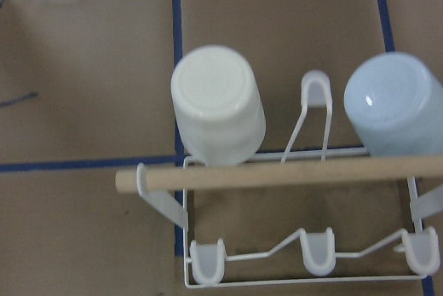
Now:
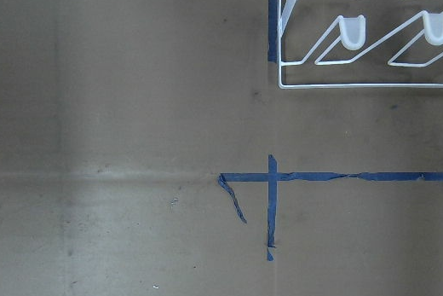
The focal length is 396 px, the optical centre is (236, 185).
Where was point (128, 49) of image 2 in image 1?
[18, 248]
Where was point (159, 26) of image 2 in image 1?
[55, 221]
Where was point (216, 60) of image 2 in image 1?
[116, 256]
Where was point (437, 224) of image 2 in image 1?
out of view
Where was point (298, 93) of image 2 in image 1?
[211, 292]
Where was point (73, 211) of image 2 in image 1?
out of view
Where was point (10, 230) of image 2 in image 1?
out of view
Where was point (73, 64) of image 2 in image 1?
out of view
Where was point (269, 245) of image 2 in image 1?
out of view
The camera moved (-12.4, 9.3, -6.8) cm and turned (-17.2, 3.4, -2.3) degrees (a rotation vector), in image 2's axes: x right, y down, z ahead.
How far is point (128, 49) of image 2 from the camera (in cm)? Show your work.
Match in image 1: (18, 248)
Lens distortion: small
Without the rotation = (18, 248) rotated by (17.2, -3.4, 2.3) degrees = (-14, 119)
Disparity in x = -14 - 128 = -142 px
Pixels from centre = -14 - 236 = -250 px
Depth = (focal length × move right - pixels from centre × move ahead) / disparity = (396 × (-12.4) - (-250) × (-6.8)) / (-142) = (-4910.4 - 1700) / (-142) = -6610.4 / (-142) = 46.6 cm
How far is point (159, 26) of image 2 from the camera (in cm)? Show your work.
Match in image 1: (55, 221)
Lens distortion: small
Without the rotation = (55, 221) rotated by (17.2, -3.4, 2.3) degrees = (22, 92)
Disparity in x = 22 - 159 = -137 px
Pixels from centre = 22 - 236 = -214 px
Depth = (focal length × move right - pixels from centre × move ahead) / disparity = (396 × (-12.4) - (-214) × (-6.8)) / (-137) = (-4910.4 - 1455.2) / (-137) = -6365.6 / (-137) = 46.5 cm
